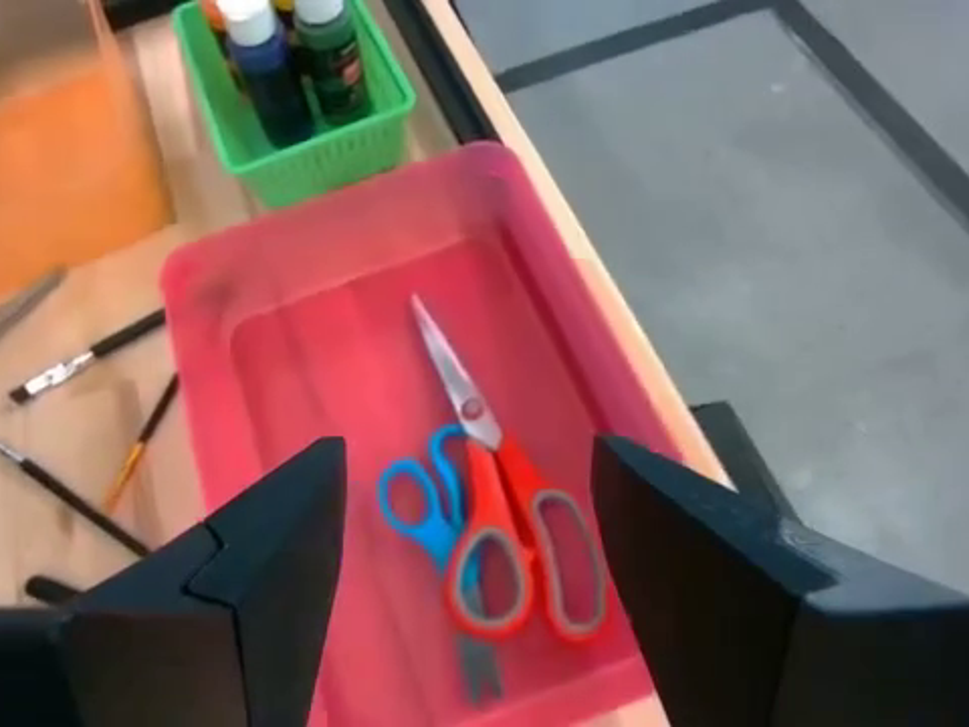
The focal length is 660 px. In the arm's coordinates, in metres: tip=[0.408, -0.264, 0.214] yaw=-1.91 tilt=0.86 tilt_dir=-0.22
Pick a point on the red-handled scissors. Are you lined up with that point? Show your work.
Red-handled scissors: pixel (511, 493)
Spot straight below the gripper: (505, 617)
Offset right in the image ≈ 0.005 m
Offset up in the image ≈ 0.055 m
Image right, in the arm's axes = (cos(yaw), sin(yaw)) = (cos(-1.91), sin(-1.91)) = (-0.333, -0.943)
Image up, in the arm's axes = (-sin(yaw), cos(yaw)) = (0.943, -0.333)
Move = offset right × image right + offset up × image up = 0.005 × (-0.333, -0.943) + 0.055 × (0.943, -0.333) = (0.050, -0.023) m
New position = tip + move = (0.408, -0.264) + (0.050, -0.023) = (0.458, -0.287) m
Length of the move = √(0.050² + (-0.023)²) = 0.055 m
Lined up (within 0.02 m)? 0.055 ≥ 0.02, so no
